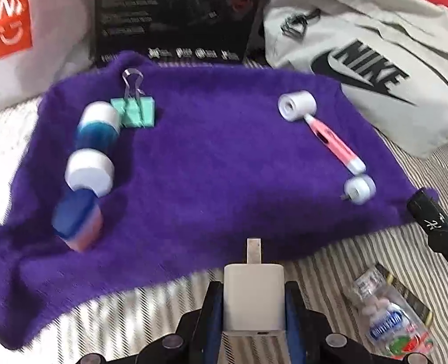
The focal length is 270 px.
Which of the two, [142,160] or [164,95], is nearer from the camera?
[142,160]

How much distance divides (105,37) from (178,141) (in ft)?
0.650

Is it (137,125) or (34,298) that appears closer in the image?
(34,298)

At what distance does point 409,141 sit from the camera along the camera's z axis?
0.308 meters

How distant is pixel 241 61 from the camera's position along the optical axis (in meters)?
0.373

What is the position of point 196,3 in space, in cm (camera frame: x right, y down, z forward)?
(-4.0, -22.6, 28.8)

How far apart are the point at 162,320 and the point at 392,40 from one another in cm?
38.9

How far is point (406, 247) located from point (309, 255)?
0.113 meters

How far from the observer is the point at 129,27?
0.964 feet

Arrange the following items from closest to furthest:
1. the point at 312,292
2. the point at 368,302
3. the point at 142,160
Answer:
the point at 368,302, the point at 312,292, the point at 142,160

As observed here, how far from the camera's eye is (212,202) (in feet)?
0.687

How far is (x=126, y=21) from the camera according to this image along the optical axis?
11.22 inches

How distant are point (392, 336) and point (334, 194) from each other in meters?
0.137

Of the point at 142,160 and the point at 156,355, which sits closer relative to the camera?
the point at 156,355

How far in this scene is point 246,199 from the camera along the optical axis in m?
0.216

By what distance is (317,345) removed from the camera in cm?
6.9

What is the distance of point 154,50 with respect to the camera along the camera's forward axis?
1.085 feet

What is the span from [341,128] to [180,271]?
239 mm

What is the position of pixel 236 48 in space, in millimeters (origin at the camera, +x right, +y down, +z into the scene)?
(13, -191, 355)

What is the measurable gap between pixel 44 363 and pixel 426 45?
0.498 meters

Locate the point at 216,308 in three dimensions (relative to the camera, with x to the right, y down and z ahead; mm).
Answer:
(-3, 46, 93)

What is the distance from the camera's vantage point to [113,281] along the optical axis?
146mm

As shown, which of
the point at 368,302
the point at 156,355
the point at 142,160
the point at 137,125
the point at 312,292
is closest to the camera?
the point at 156,355
